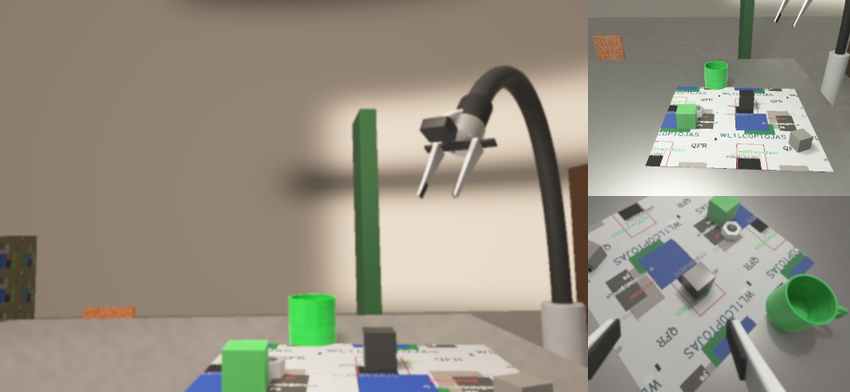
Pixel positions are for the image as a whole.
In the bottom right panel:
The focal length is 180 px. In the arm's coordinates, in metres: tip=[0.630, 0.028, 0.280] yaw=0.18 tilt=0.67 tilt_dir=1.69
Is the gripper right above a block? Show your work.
Block: pixel (698, 280)
Spot straight below the gripper: (679, 350)
Gap right in the picture: about 0.030 m
Gap up in the picture: about 0.110 m
Picture right, in the arm's axes = (cos(yaw), sin(yaw)) = (cos(0.18), sin(0.18)) = (0.984, 0.179)
Picture up, in the arm's axes = (-sin(yaw), cos(yaw)) = (-0.179, 0.984)
Move = gap right * picture right + gap up * picture up = 0.030 * (0.984, 0.179) + 0.110 * (-0.179, 0.984) = (0.010, 0.114) m
New position = tip + move = (0.630, 0.028) + (0.010, 0.114) = (0.640, 0.142) m
Distance to move = sqrt(0.010^2 + 0.114^2) = 0.114 m
Lined up (within 0.02 m)? 0.114 >= 0.02, so no
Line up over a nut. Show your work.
Nut: pixel (732, 227)
Spot straight below the gripper: (679, 350)
Gap right in the picture: about 0.117 m
Gap up in the picture: about 0.269 m
Picture right, in the arm's axes = (cos(yaw), sin(yaw)) = (cos(0.18), sin(0.18)) = (0.984, 0.179)
Picture up, in the arm's axes = (-sin(yaw), cos(yaw)) = (-0.179, 0.984)
Move = gap right * picture right + gap up * picture up = 0.117 * (0.984, 0.179) + 0.269 * (-0.179, 0.984) = (0.067, 0.286) m
New position = tip + move = (0.630, 0.028) + (0.067, 0.286) = (0.697, 0.314) m
Distance to move = sqrt(0.067^2 + 0.286^2) = 0.294 m
Lined up already (within 0.02 m)? 0.294 >= 0.02, so no
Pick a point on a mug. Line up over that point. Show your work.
Mug: pixel (804, 302)
Spot straight below the gripper: (679, 350)
Gap right in the picture: about 0.246 m
Gap up in the picture: about 0.088 m
Picture right, in the arm's axes = (cos(yaw), sin(yaw)) = (cos(0.18), sin(0.18)) = (0.984, 0.179)
Picture up, in the arm's axes = (-sin(yaw), cos(yaw)) = (-0.179, 0.984)
Move = gap right * picture right + gap up * picture up = 0.246 * (0.984, 0.179) + 0.088 * (-0.179, 0.984) = (0.226, 0.131) m
New position = tip + move = (0.630, 0.028) + (0.226, 0.131) = (0.856, 0.159) m
Distance to move = sqrt(0.226^2 + 0.131^2) = 0.261 m
Lined up already (within 0.02 m)? 0.261 >= 0.02, so no
